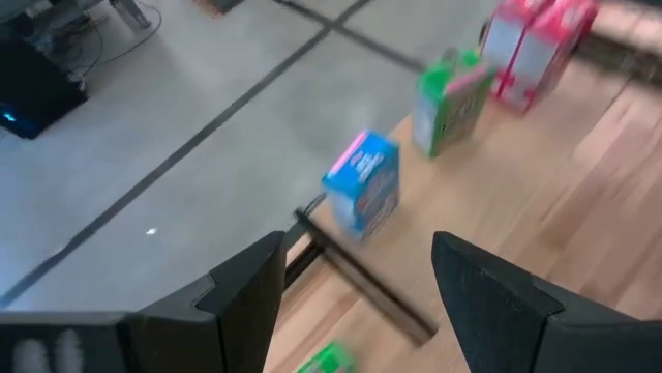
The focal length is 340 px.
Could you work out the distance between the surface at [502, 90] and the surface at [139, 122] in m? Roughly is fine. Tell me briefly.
Around 2.2 m.

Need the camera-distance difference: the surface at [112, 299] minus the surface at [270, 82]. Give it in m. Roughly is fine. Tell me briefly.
About -0.5 m.

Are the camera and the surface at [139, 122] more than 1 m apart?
Yes.

